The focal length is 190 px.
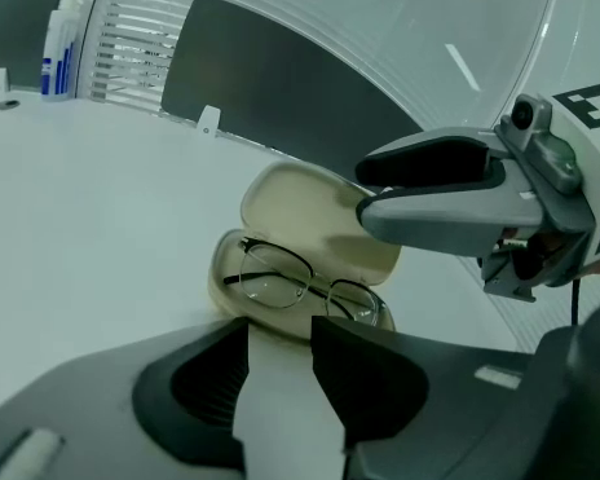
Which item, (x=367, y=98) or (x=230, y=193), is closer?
(x=230, y=193)

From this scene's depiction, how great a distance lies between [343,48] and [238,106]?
0.906ft

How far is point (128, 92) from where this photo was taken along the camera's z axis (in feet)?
0.793

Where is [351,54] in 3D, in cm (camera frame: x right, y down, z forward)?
(12.7, -41.6, 33.0)

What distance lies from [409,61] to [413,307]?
1.898 ft

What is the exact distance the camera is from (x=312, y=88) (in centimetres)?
33.4

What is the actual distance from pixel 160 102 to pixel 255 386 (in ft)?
1.534

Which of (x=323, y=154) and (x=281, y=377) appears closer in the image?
(x=281, y=377)

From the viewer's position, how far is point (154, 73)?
0.235 m

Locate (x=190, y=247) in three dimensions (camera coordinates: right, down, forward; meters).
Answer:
(-0.093, 0.008, 0.152)

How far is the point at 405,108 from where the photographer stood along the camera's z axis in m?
0.441

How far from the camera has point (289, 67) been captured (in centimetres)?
29.4

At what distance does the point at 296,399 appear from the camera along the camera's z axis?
0.133 m

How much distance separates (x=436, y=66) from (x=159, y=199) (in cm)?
73.3

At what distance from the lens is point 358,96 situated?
36.7cm

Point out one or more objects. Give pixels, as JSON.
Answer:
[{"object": "glasses case", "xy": [314, 219]}, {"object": "thin dark-rimmed glasses", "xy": [292, 285]}]

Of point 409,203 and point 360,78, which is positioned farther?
point 360,78

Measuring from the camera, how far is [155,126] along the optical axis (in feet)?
0.859
